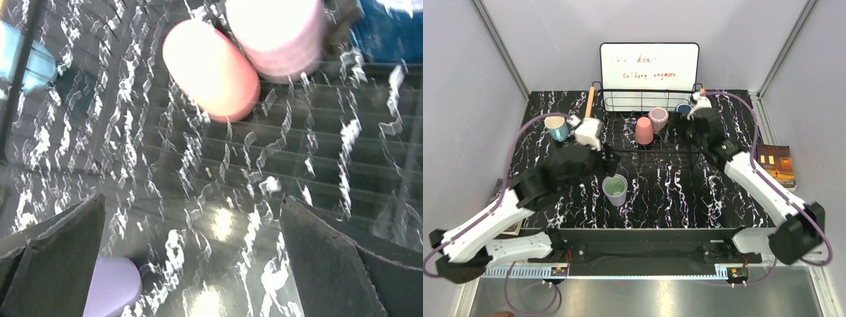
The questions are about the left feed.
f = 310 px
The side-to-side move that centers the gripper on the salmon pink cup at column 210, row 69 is 18 mm right.
